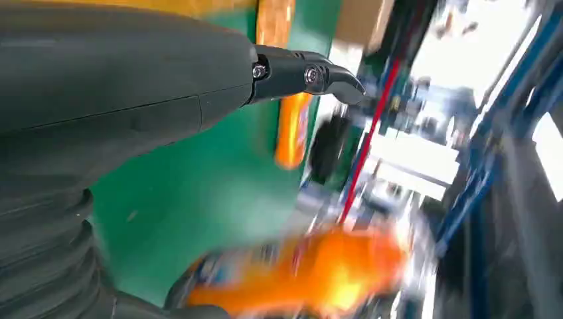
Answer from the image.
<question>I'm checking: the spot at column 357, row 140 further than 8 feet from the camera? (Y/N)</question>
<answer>Y</answer>
